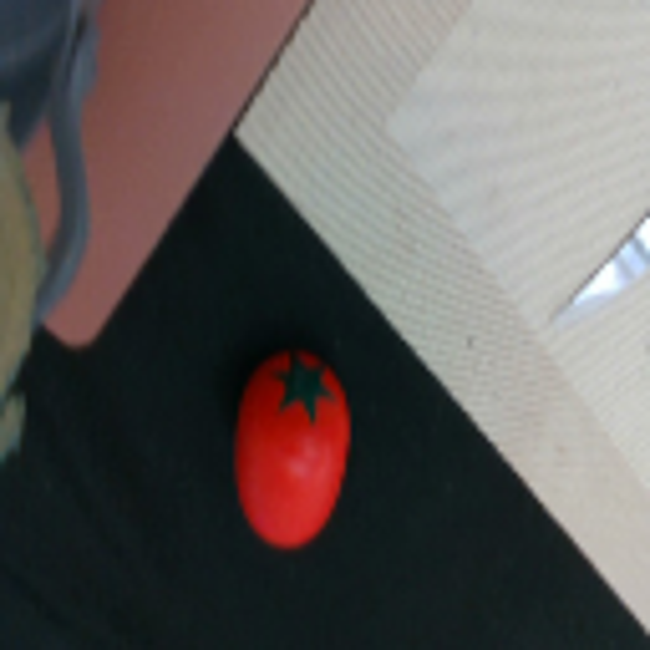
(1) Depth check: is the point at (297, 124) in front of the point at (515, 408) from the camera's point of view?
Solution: Yes
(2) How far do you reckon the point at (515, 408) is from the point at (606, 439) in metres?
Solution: 0.045 meters
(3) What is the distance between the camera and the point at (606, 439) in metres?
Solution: 0.286 meters
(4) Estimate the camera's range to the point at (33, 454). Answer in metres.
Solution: 0.292 meters
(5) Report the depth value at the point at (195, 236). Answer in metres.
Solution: 0.249 meters
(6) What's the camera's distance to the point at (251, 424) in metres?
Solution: 0.257 meters
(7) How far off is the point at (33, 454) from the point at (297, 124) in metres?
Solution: 0.172 meters
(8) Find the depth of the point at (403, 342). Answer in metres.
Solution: 0.268 meters
